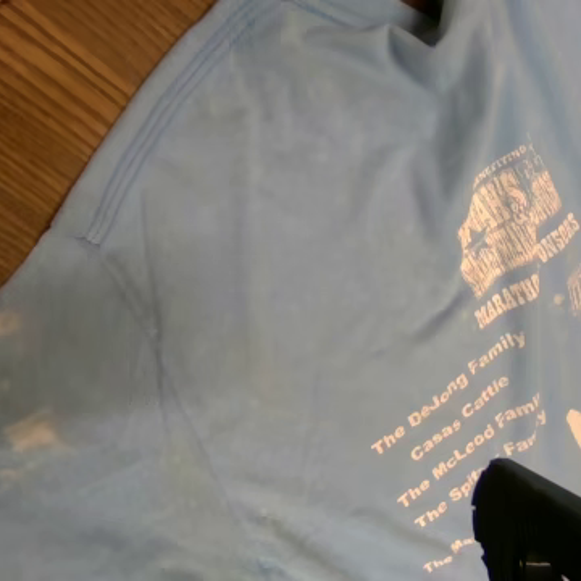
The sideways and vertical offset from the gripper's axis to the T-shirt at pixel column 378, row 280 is 8 centimetres to the right and 4 centimetres down.
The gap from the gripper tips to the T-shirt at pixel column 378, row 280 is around 20 centimetres.
